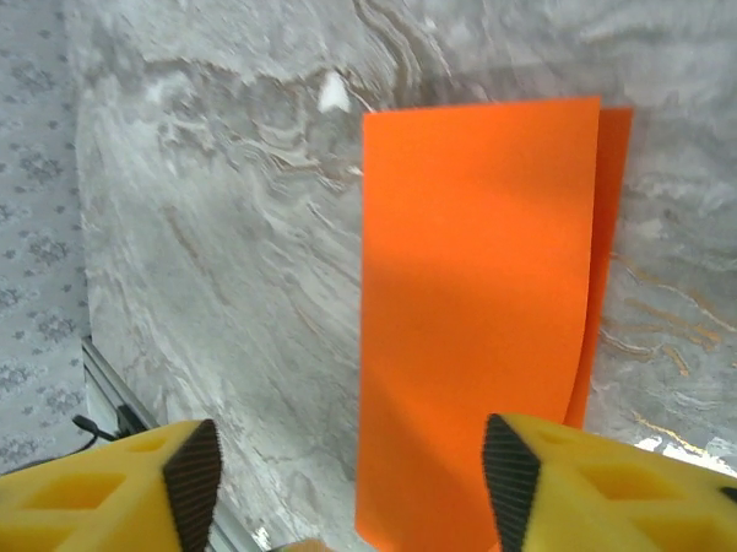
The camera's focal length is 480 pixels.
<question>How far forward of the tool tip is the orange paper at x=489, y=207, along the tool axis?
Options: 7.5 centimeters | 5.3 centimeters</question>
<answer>7.5 centimeters</answer>
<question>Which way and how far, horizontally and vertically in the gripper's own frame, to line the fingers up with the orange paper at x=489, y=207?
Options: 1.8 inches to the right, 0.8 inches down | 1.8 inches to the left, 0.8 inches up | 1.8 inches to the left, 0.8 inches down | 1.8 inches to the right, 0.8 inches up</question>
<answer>1.8 inches to the right, 0.8 inches up</answer>
